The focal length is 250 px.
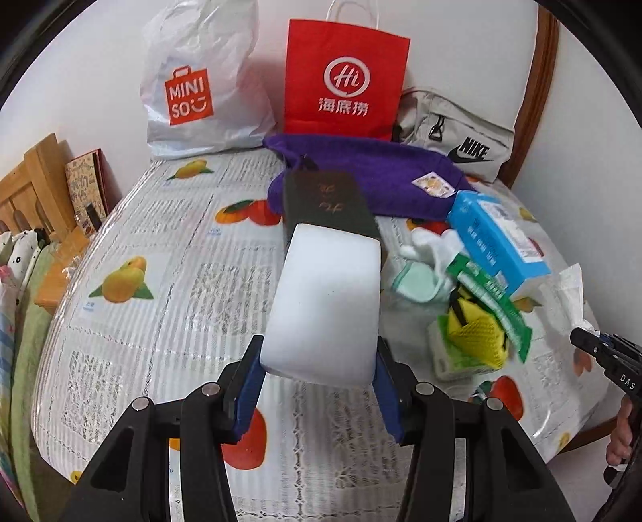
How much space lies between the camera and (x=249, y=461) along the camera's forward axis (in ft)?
0.425

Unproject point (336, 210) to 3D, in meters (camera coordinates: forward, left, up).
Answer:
(0.204, -0.017, 0.058)

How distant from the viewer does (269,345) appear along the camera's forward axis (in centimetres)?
10.2

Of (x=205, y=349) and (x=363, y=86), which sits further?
(x=363, y=86)

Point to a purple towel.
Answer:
(361, 180)

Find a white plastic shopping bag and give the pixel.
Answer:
(197, 80)

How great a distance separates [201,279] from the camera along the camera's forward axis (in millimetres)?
218

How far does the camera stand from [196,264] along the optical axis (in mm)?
229

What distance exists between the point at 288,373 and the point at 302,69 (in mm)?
479

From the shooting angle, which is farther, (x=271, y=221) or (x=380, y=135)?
(x=380, y=135)

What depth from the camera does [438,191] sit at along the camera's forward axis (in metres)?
0.372

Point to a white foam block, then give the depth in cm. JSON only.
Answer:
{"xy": [325, 304], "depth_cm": 11.2}

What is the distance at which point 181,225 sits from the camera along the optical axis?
264 millimetres

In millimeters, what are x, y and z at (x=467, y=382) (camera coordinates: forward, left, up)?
(179, -136, -93)

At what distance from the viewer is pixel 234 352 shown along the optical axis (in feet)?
0.588

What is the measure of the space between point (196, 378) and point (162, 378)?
0.030 meters

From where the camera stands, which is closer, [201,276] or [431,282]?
[431,282]

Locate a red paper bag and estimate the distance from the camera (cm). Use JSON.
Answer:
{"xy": [344, 76], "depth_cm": 33.8}

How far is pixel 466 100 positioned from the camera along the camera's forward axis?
0.451 meters

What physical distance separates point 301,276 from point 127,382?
0.173m

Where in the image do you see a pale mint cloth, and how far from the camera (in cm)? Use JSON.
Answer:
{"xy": [417, 281], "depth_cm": 20.2}

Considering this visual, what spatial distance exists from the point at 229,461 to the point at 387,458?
0.111 metres

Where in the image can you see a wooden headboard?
[36, 176]
